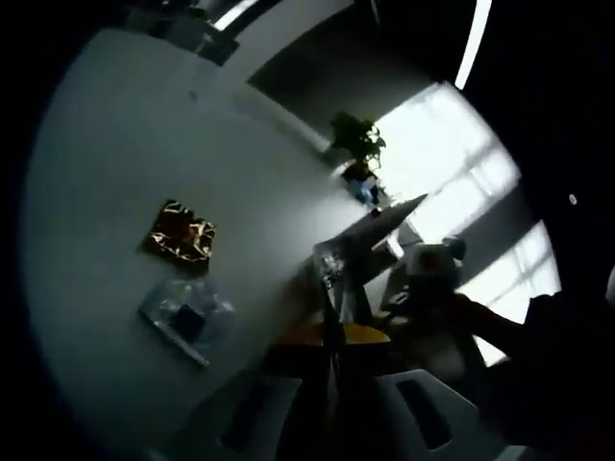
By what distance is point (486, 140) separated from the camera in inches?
70.24

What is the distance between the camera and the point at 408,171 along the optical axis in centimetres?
216.4

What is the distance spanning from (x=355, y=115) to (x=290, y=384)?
267.3 centimetres

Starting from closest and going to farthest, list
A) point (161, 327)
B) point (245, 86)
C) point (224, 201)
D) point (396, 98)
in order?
point (161, 327) → point (224, 201) → point (245, 86) → point (396, 98)

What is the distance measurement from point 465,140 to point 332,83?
1.866 meters

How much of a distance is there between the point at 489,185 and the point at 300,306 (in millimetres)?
2758

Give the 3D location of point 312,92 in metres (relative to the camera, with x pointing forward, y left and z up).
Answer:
(2.229, 0.183, 1.923)

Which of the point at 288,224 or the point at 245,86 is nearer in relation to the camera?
the point at 288,224

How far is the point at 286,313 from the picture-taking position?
202mm

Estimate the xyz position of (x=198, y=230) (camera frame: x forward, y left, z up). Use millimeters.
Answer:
(169, 124, 5)

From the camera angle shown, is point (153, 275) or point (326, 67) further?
point (326, 67)

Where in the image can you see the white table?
(115, 174)

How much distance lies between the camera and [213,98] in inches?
14.56

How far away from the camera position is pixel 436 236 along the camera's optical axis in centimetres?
221.4

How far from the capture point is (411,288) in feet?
0.874

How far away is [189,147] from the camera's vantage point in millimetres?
218

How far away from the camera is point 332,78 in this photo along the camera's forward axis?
2.114 meters

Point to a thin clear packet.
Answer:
(338, 264)

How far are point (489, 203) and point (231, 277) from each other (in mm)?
2806
